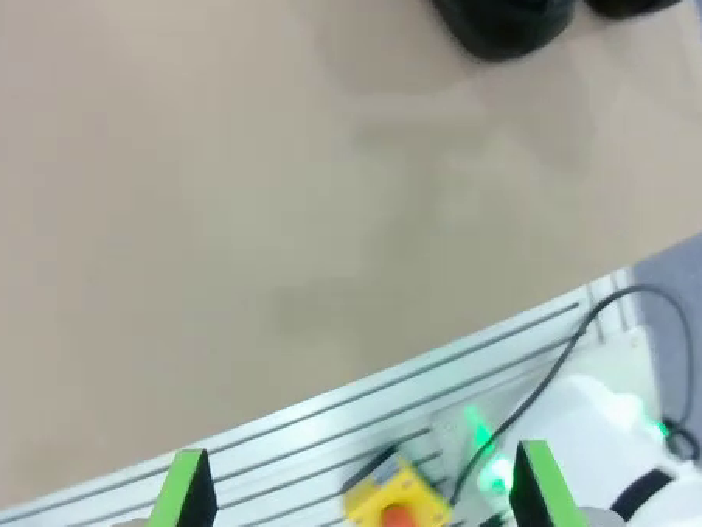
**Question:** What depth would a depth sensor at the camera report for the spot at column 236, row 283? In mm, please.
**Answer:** ~356 mm

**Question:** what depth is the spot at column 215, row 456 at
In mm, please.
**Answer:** ~509 mm

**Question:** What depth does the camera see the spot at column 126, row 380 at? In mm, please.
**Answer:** ~357 mm

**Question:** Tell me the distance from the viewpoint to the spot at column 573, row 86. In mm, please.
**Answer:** ~357 mm

